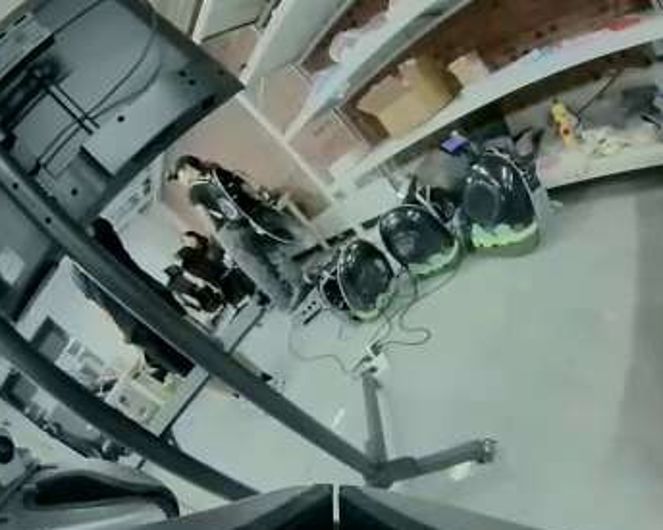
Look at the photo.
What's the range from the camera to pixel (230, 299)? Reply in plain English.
The depth is 3.11m.

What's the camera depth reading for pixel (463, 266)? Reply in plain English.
Its depth is about 1.35m.

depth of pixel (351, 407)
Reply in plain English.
1.09m, roughly.

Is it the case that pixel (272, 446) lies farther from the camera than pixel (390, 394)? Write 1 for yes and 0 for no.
1

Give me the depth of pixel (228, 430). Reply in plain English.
Somewhere near 1.70m.

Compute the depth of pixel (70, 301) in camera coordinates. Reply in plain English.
It's about 4.11m away.

